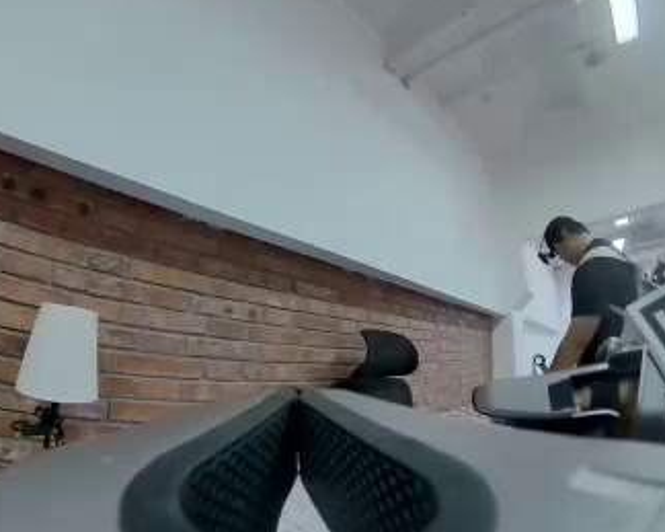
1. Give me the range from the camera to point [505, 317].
263.5 centimeters
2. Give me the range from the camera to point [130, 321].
66.7 centimeters
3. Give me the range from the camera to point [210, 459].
6.6 centimeters
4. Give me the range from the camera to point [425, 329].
175.3 centimeters
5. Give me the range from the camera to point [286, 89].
102.8 centimeters
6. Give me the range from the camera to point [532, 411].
19.9 centimeters
